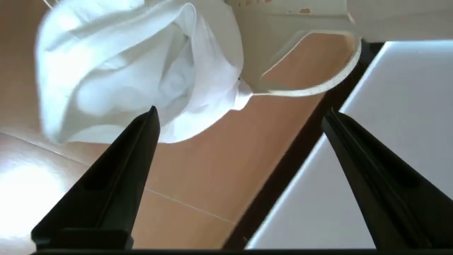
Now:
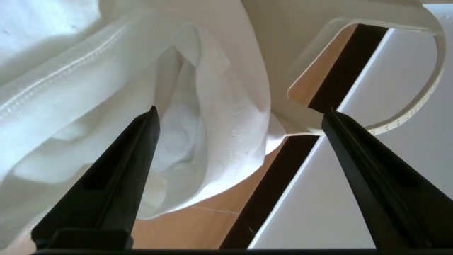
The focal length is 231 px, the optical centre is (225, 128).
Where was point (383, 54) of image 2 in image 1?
[373, 80]
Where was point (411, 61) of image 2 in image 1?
[396, 85]
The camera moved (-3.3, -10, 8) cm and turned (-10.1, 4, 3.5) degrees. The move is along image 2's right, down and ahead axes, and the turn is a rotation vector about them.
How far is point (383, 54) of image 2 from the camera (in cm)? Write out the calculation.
In image 1: (373, 80)
Lens distortion: small
With the camera's turn undone = (373, 80) rotated by (10.1, -4, -3.5) degrees = (354, 30)
Disparity in x = 354 − 383 = -29 px
Pixels from centre = 354 − 225 = 129 px
Depth = (focal length × move right − pixels from centre × move ahead) ÷ disparity = (231 × (-3.3) − 129 × 8) ÷ (-29) = (-762.3 − 1032) ÷ (-29) = -1794.3 ÷ (-29) = 61.9 cm
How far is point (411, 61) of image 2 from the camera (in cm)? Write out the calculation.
In image 1: (396, 85)
Lens distortion: small
With the camera's turn undone = (396, 85) rotated by (10.1, -4, -3.5) degrees = (376, 34)
Disparity in x = 376 − 411 = -35 px
Pixels from centre = 376 − 225 = 151 px
Depth = (focal length × move right − pixels from centre × move ahead) ÷ disparity = (231 × (-3.3) − 151 × 8) ÷ (-35) = (-762.3 − 1208) ÷ (-35) = -1970.3 ÷ (-35) = 56.3 cm
